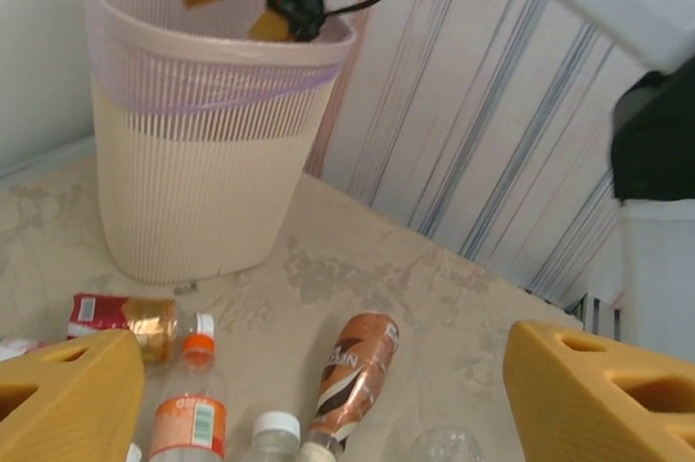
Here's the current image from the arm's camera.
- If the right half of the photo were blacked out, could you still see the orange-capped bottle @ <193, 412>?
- Yes.
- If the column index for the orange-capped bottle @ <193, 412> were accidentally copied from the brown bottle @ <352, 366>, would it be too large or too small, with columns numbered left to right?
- Too large.
